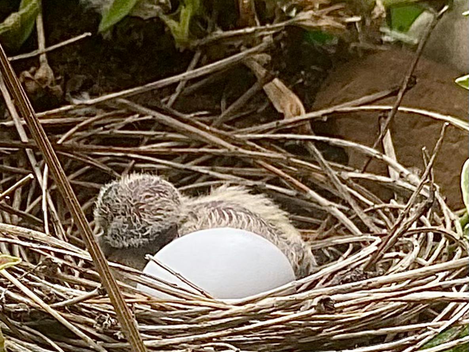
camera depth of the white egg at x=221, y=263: 0.238 m
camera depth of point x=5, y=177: 0.257 m
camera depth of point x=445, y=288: 0.227 m
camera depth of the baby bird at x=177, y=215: 0.263 m
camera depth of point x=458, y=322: 0.218 m
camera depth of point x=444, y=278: 0.229 m
